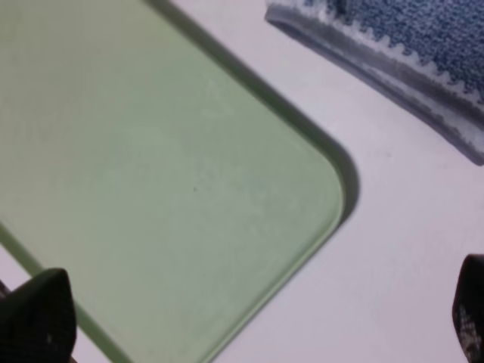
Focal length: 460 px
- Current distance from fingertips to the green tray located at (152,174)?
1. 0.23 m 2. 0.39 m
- 1.
